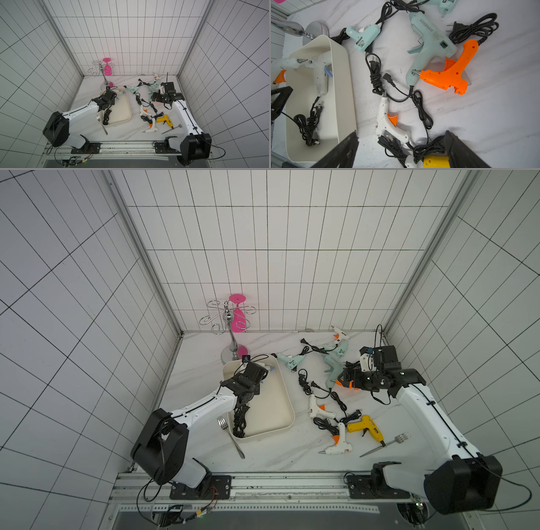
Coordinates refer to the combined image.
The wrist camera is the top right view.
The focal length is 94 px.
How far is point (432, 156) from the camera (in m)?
0.229
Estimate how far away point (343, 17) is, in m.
0.391
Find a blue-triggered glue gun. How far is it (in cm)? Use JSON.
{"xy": [320, 75], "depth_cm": 35.8}
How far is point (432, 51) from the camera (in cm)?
23.1
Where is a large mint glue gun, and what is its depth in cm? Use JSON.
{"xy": [429, 43], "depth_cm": 23.1}
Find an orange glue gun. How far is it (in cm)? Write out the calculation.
Position in the image: (450, 75)
Edges: (448, 58), (465, 91)
Size in pixels = √((465 − 448)² + (91 − 58)²) = 37 px
True size ≈ 7.8 cm
Depth = focal length × true size / size in pixels = 94 × 7.8 / 37 = 19.8 cm
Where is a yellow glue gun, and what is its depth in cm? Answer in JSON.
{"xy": [435, 161], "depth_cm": 21.6}
